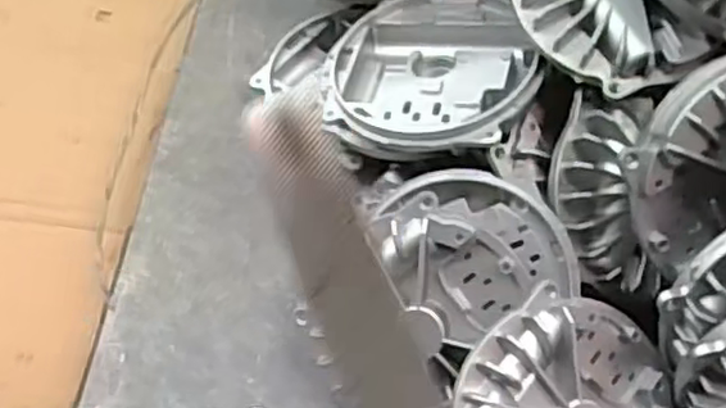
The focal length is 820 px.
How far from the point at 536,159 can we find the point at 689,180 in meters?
0.08

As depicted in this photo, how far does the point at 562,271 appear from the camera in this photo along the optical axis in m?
0.38

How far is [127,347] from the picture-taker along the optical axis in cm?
43.0

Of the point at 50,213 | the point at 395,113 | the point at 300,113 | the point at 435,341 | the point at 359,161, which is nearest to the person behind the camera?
the point at 300,113

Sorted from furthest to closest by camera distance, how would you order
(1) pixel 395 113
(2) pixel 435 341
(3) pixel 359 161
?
(3) pixel 359 161 → (1) pixel 395 113 → (2) pixel 435 341

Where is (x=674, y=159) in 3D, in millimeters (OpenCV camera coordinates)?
(129, -18, 343)

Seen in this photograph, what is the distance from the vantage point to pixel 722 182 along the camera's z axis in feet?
1.16

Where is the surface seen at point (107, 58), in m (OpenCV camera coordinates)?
(-0.200, -0.114, 0.646)

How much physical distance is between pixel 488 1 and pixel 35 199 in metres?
0.34

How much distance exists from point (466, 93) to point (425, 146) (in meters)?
0.04

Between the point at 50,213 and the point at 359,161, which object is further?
the point at 50,213

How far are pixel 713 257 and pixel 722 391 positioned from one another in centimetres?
5.6

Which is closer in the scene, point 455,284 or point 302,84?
point 455,284

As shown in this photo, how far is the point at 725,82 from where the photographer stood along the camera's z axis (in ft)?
1.10

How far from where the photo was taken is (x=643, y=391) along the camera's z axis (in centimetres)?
37.7

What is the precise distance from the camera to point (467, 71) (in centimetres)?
41.8

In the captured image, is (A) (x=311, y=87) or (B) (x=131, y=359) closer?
(B) (x=131, y=359)

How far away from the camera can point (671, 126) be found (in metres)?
0.34

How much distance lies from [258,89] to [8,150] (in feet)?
0.72

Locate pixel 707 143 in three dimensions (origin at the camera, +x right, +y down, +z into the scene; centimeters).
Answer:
(14.2, -2.5, 34.3)

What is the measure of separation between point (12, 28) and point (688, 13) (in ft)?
1.67

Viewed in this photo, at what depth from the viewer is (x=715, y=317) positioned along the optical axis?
34.1 centimetres

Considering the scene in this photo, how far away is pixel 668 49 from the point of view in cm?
38.5
